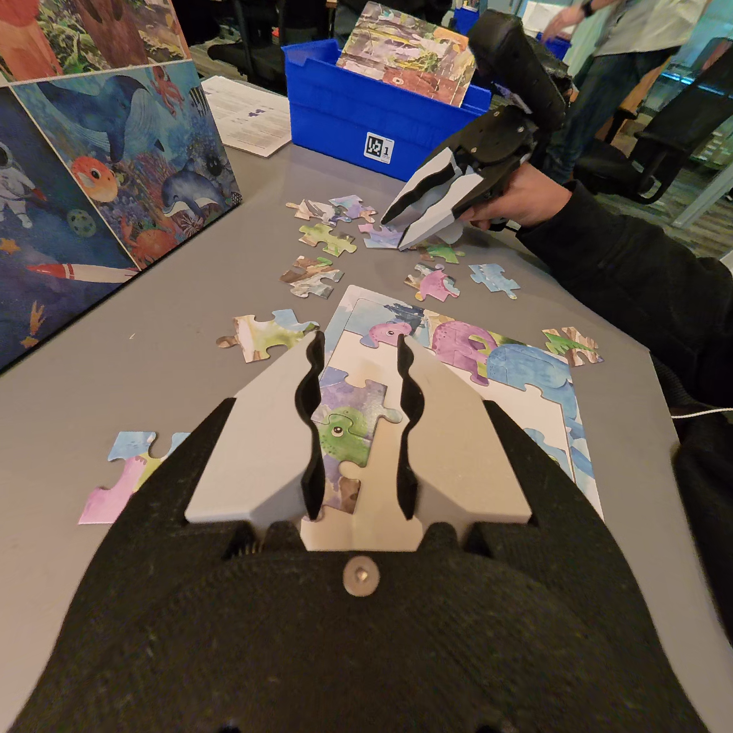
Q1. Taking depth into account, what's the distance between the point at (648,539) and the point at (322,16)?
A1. 268.5 cm

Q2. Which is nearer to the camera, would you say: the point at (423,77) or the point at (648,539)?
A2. the point at (648,539)

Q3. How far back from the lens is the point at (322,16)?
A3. 177.3 cm

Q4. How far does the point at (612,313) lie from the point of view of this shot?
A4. 34.9 cm

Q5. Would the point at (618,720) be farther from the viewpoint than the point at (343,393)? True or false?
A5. false

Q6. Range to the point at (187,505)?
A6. 6.4 cm

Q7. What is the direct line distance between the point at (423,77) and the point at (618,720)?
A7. 70.6 cm

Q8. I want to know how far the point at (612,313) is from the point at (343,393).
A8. 33.3 cm

